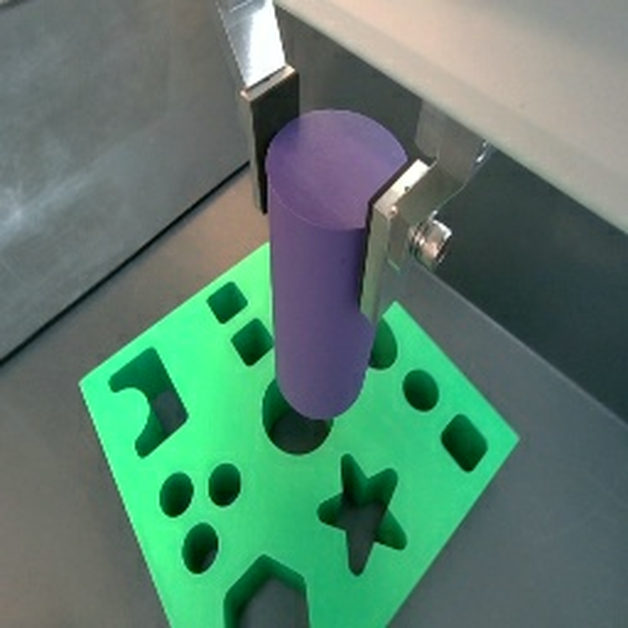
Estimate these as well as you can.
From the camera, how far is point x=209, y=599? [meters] It's 0.220 m away.
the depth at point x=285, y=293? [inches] Looks like 6.0 in.
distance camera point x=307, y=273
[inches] Looks like 5.4 in.
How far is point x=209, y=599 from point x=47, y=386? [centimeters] About 22.6 cm apart.
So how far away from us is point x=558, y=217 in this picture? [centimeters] Looks like 30.9 cm.
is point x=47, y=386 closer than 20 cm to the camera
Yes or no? no
